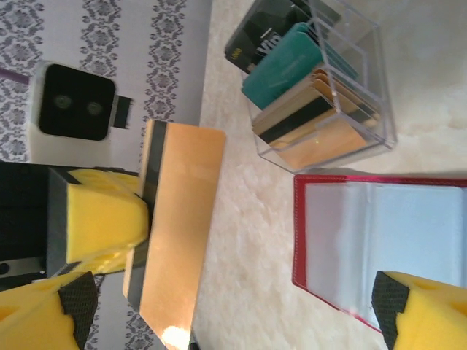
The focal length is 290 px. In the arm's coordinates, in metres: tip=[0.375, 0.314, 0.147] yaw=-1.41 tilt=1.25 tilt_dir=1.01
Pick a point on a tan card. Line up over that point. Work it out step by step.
Tan card: pixel (179, 219)
Where the gripper would land: (462, 269)
Gap right in the picture: about -0.018 m
Gap up in the picture: about 0.022 m
Picture right, in the arm's axes = (cos(yaw), sin(yaw)) = (cos(-1.41), sin(-1.41)) = (0.160, -0.987)
Picture up, in the arm's axes = (-sin(yaw), cos(yaw)) = (0.987, 0.160)
Move = gap right * picture right + gap up * picture up = -0.018 * (0.160, -0.987) + 0.022 * (0.987, 0.160) = (0.019, 0.021) m
Target = tip + move = (0.375, 0.314) + (0.019, 0.021) = (0.394, 0.335) m
Length of the move = sqrt(0.019^2 + 0.021^2) = 0.028 m
Lined up already (within 0.02 m)? 0.028 >= 0.02, so no
